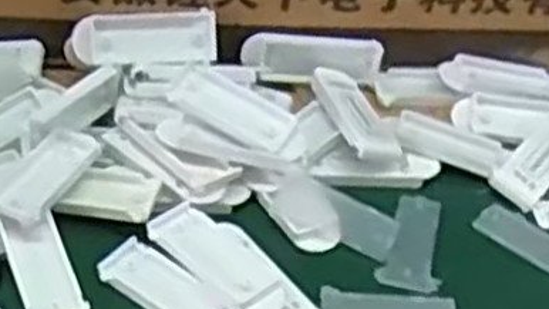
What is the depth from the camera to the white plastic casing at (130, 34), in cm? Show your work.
Opposite edges: (65, 42), (216, 36)
Physical span across the line of sight ≈ 6.2 cm
Span in pixels = √((216 − 65)² + (42 − 36)²) = 151 px
Focal length ≈ 1000 px
Distance from the camera = focal length × physical span ÷ span in pixels = 1000 × 6.2 ÷ 151 = 41.1 cm
